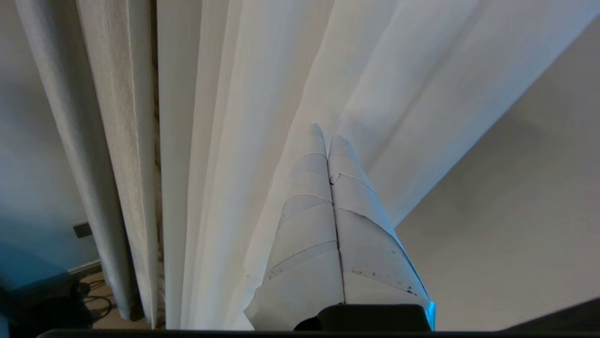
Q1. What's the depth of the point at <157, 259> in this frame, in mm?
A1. About 601 mm.

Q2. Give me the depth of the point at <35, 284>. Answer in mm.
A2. About 991 mm.

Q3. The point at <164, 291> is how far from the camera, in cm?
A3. About 70.8 cm.

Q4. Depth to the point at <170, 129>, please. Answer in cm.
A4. About 35.0 cm.

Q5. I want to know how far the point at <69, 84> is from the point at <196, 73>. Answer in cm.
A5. About 25.0 cm.

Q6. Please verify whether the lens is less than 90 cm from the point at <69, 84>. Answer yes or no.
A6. Yes.

